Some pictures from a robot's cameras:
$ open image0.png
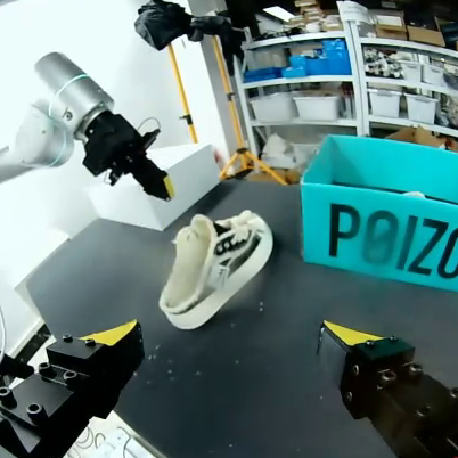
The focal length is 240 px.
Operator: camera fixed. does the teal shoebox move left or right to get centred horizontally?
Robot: left
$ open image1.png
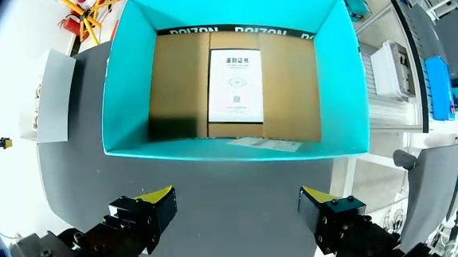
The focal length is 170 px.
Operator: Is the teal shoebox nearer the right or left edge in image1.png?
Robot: left
